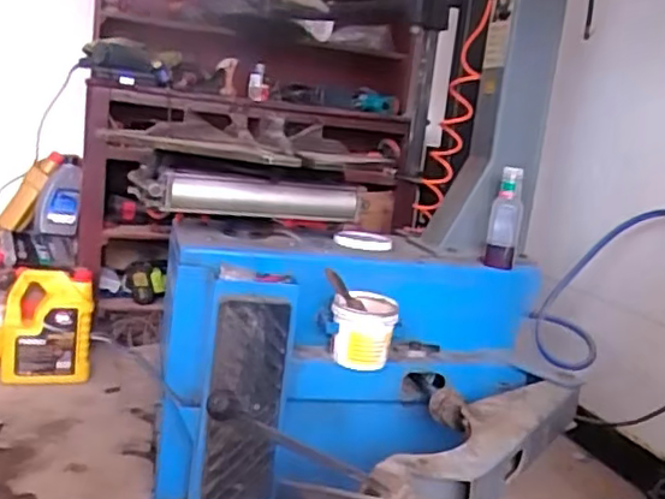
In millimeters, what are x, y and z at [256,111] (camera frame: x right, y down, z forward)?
(-231, -422, 2200)

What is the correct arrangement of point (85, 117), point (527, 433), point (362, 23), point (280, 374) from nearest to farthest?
point (527, 433) → point (280, 374) → point (85, 117) → point (362, 23)

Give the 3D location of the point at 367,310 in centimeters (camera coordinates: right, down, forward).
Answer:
(6.4, 11.3, 132.6)

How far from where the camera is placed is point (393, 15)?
91.26 inches

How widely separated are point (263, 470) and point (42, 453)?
648mm

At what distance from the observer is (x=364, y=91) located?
2.430 m

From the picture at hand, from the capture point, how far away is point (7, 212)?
2.295m

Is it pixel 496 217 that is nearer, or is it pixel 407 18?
pixel 496 217

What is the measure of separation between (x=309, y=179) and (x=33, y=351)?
101.7 cm

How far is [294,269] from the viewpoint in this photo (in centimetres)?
137.0

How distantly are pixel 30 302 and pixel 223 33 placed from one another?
1.017 meters

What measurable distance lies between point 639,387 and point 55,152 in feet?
6.108

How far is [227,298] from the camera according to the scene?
122.6 centimetres

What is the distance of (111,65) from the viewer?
2028mm

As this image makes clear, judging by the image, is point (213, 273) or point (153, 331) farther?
point (153, 331)

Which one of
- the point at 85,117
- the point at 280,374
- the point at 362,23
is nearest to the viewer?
the point at 280,374

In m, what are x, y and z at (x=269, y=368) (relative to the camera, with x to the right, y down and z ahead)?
(-0.112, 0.214, 1.297)

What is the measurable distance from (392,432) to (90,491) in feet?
2.025

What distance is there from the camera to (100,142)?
212.0 cm

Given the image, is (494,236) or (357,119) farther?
(357,119)

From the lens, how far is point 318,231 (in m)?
1.509

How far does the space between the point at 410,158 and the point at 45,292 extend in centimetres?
119.7

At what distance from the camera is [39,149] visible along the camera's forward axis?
2269 mm
